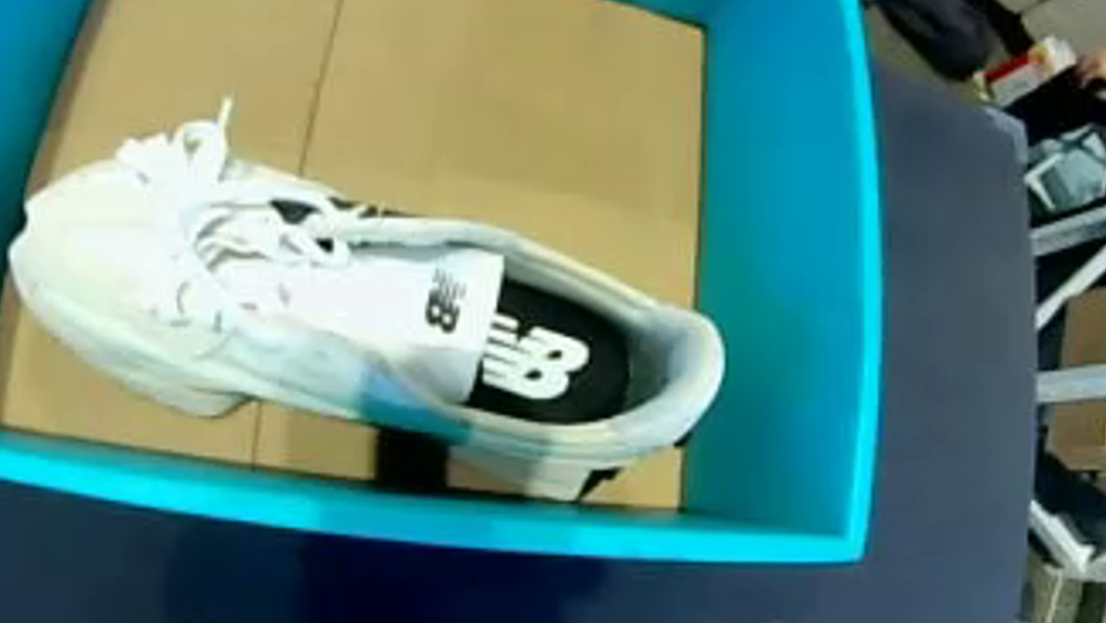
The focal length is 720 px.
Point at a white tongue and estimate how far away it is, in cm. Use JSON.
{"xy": [413, 304], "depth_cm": 23.5}
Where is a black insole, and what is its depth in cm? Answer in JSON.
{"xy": [559, 362], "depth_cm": 29.8}
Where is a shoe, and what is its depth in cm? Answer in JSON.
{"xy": [202, 277], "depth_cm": 22.8}
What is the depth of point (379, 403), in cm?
23.6
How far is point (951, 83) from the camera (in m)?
1.52
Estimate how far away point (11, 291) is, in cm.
28.9
